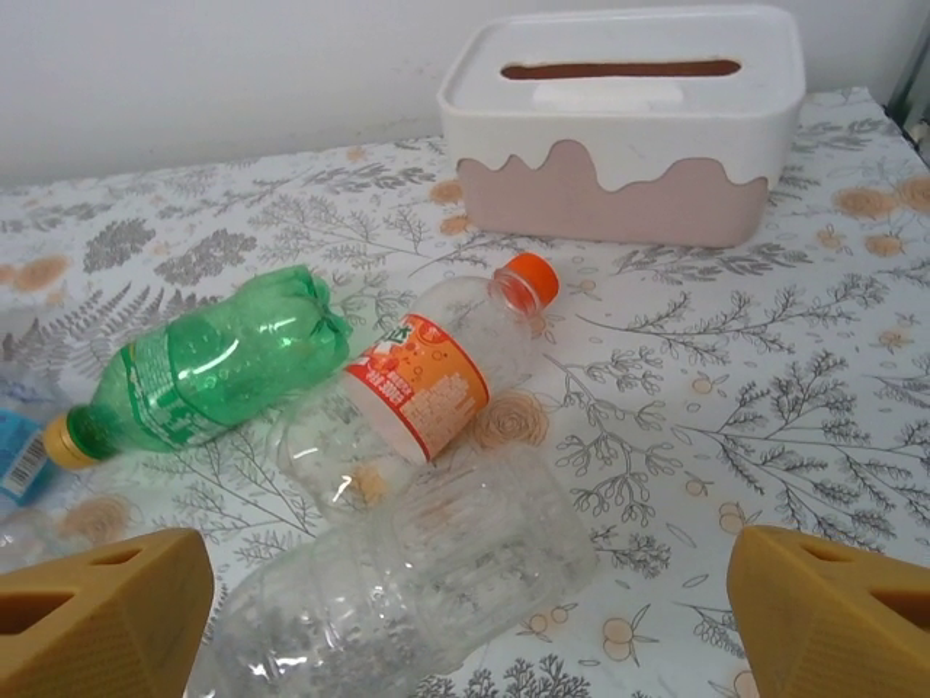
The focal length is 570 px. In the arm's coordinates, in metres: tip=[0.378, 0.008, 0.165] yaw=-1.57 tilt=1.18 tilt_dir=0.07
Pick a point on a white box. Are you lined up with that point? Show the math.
White box: at (627, 124)
Spot straight below the gripper: below the picture
Error right in the picture ≈ 0.071 m
Error up in the picture ≈ 0.237 m
Picture right, in the arm's axes = (cos(yaw), sin(yaw)) = (cos(-1.57), sin(-1.57)) = (0.001, -1.000)
Picture up, in the arm's axes = (-sin(yaw), cos(yaw)) = (1.000, 0.001)
Move = error right · picture right + error up · picture up = 0.071 · (0.001, -1.000) + 0.237 · (1.000, 0.001) = (0.237, -0.071) m
Goal = tip + move = (0.378, 0.008) + (0.237, -0.071) = (0.615, -0.063) m
Distance to move = √(0.237² + (-0.071)²) = 0.247 m
Lined up (within 0.02 m)? 0.247 ≥ 0.02, so no
